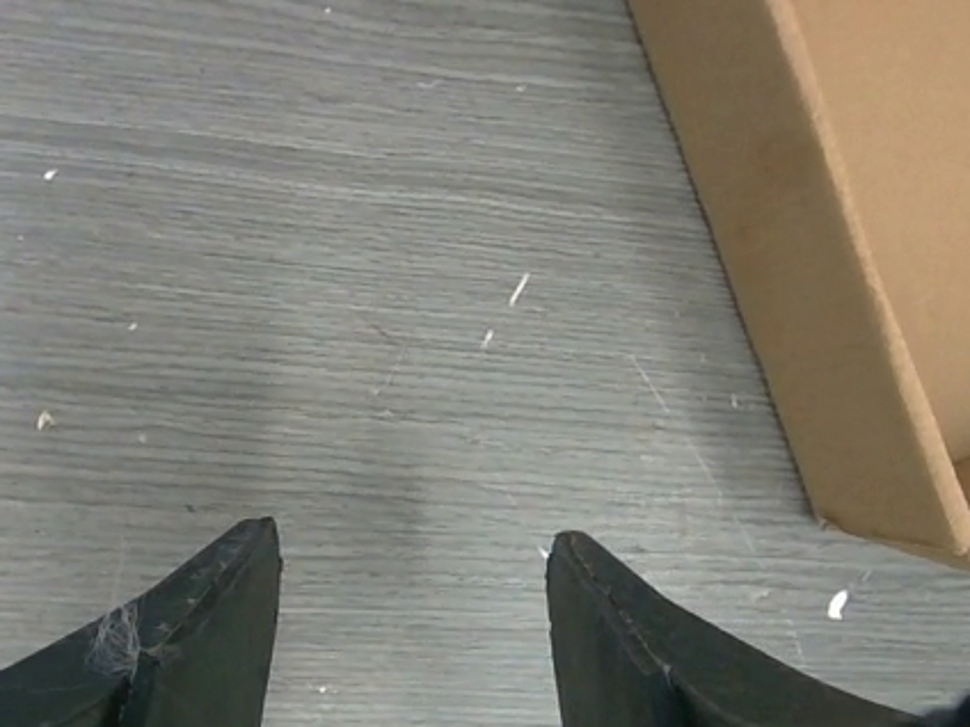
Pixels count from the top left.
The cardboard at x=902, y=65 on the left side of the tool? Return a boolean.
False

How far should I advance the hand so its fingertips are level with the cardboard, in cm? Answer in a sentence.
Counting only the direction the gripper points, the cardboard is ahead of the jaw tips by 18.1 cm.

